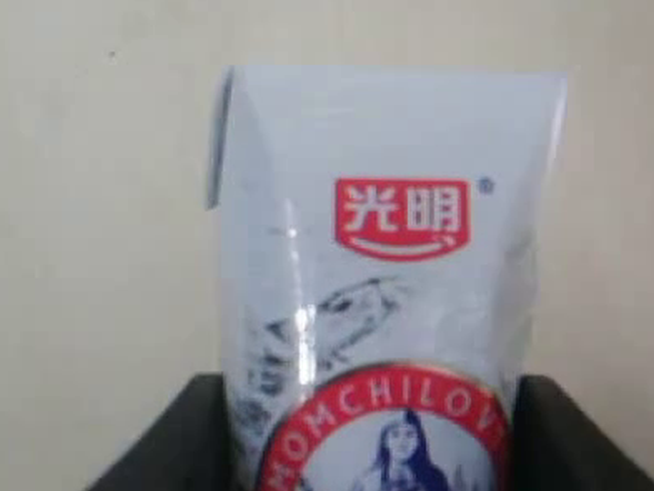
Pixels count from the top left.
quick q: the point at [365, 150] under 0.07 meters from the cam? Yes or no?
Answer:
No
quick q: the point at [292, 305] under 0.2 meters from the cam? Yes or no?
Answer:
Yes
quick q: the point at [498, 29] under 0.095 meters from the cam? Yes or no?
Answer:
No
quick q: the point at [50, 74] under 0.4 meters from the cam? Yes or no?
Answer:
Yes
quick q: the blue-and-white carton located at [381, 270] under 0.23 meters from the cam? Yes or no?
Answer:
Yes
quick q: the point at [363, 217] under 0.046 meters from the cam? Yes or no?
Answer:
No
